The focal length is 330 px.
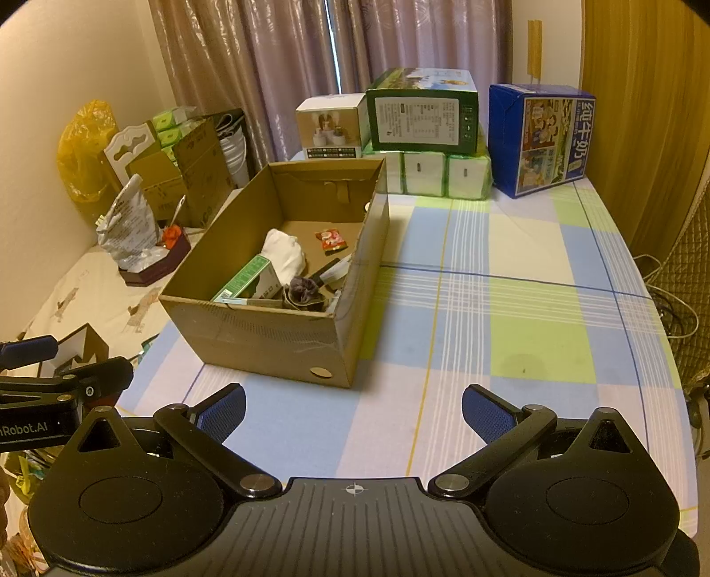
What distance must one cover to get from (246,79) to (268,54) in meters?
0.179

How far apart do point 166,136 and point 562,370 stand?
1.674 m

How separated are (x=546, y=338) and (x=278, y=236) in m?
0.419

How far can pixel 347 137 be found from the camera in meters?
0.616

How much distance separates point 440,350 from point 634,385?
0.280 metres

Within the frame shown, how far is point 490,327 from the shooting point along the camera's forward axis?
0.414 m

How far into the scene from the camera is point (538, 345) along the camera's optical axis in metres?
0.382

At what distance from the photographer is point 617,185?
665 millimetres

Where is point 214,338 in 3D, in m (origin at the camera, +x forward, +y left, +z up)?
(0.360, 0.163, -0.037)

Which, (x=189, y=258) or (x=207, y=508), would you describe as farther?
(x=189, y=258)

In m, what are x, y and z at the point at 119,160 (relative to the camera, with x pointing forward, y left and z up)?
(1.095, 1.048, 0.649)

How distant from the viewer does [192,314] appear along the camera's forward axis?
1.086ft

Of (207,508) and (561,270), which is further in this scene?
(561,270)

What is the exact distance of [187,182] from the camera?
1122mm

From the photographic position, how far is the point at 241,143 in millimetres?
1491

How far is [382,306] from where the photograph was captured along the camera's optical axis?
1.516ft

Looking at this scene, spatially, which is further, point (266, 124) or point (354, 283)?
point (266, 124)

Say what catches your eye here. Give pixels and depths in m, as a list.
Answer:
- table (510,320): 0.416 m
